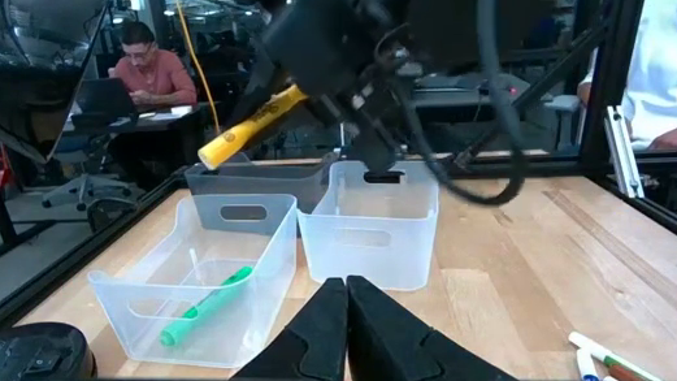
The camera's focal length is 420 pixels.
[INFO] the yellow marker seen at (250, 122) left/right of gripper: Left
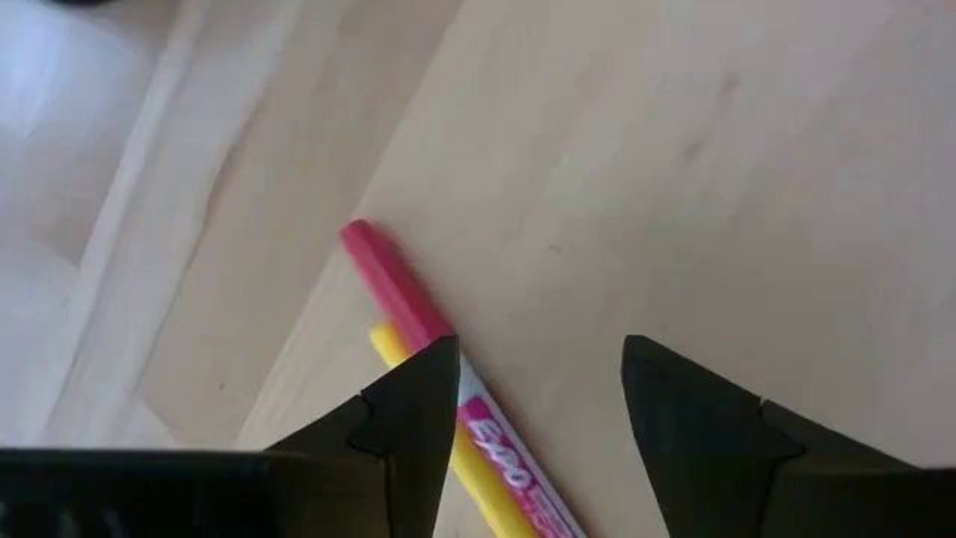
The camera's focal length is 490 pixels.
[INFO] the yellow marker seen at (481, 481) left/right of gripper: Left
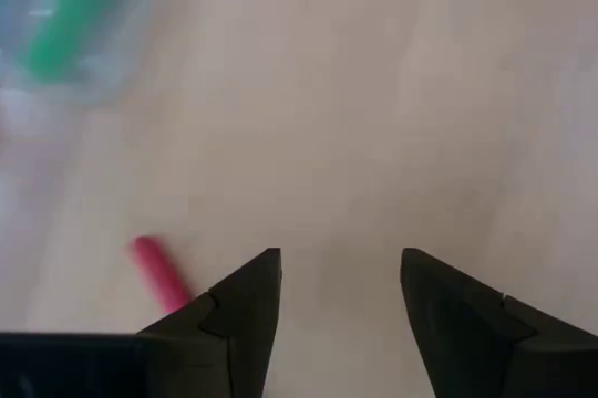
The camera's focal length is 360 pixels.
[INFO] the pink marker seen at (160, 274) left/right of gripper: Left
